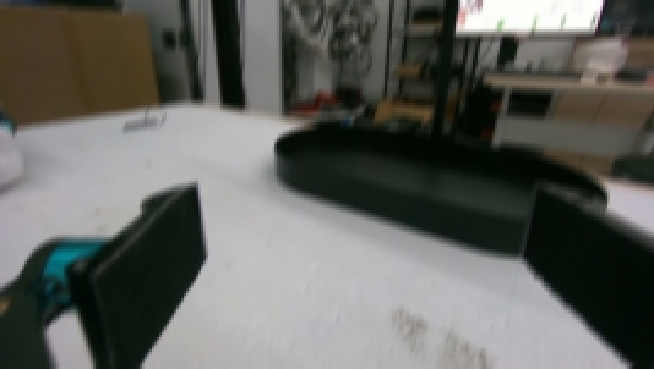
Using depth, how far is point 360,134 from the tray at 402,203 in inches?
about 7.2 inches
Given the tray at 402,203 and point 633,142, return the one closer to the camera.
the tray at 402,203
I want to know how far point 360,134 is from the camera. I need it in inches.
about 16.4 inches
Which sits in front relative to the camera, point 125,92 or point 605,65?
point 605,65
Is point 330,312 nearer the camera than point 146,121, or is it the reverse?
point 330,312
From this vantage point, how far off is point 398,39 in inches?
about 126.2 inches
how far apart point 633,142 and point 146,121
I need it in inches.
about 75.8 inches
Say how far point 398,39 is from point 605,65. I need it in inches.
about 83.2 inches
